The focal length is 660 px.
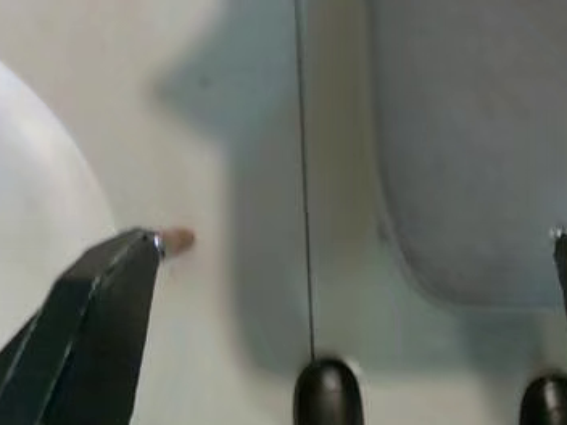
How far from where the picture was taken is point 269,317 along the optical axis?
674 millimetres

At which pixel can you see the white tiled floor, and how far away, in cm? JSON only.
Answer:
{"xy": [227, 90], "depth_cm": 69.4}

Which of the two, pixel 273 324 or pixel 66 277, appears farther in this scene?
pixel 273 324

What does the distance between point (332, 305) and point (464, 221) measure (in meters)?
0.370

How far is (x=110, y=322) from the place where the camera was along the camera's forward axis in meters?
0.090

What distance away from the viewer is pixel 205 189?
2.247 feet

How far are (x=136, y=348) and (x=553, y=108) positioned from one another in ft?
0.908

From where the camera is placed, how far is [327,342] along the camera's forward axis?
67.2cm

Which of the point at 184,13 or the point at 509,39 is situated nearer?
the point at 509,39

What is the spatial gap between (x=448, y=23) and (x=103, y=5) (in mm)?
465

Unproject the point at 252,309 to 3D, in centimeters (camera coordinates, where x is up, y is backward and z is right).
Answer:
(-9.8, -67.4, -3.1)

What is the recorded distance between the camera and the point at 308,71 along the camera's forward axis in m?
0.702

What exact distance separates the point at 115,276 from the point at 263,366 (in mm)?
592

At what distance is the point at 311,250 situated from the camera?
0.682 metres

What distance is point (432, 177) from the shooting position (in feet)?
1.082

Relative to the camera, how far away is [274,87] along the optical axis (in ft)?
2.282

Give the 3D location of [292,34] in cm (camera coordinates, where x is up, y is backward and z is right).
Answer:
(19.2, -70.2, 1.0)

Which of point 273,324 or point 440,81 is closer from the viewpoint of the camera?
point 440,81
